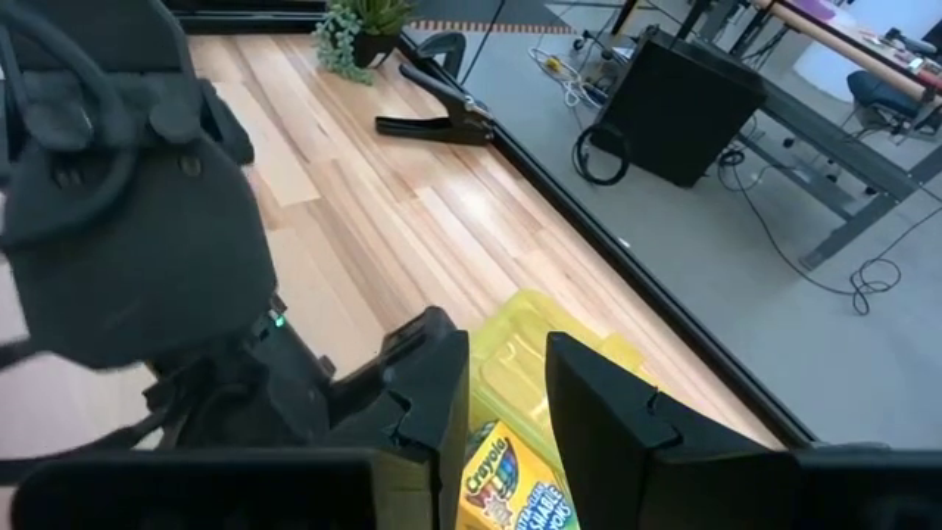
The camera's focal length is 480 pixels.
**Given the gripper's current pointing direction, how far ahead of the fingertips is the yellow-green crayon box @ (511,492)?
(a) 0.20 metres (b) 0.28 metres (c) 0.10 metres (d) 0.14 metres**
d

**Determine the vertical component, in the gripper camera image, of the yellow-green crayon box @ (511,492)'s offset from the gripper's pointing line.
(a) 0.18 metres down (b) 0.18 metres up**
a

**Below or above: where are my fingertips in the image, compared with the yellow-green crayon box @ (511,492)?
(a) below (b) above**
b

